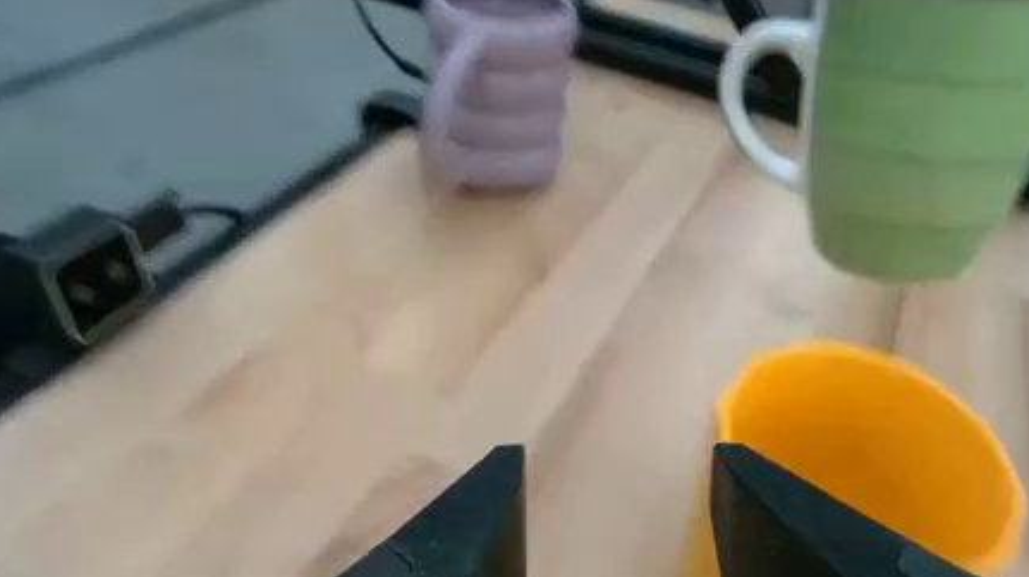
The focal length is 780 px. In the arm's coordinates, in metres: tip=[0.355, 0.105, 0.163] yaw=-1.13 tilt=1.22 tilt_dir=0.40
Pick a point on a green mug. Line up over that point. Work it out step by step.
Green mug: pixel (932, 123)
Where the gripper would land: below the image
Error right in the image ≈ 0.120 m
Error up in the image ≈ 0.178 m
Image right, in the arm's axes = (cos(yaw), sin(yaw)) = (cos(-1.13), sin(-1.13)) = (0.427, -0.904)
Image up, in the arm's axes = (-sin(yaw), cos(yaw)) = (0.904, 0.427)
Move = error right × image right + error up × image up = 0.120 × (0.427, -0.904) + 0.178 × (0.904, 0.427) = (0.212, -0.032) m
Target = tip + move = (0.355, 0.105) + (0.212, -0.032) = (0.567, 0.073) m
Distance to move = √(0.212² + (-0.032)²) = 0.214 m
Lined up already (within 0.02 m)? 0.214 ≥ 0.02, so no
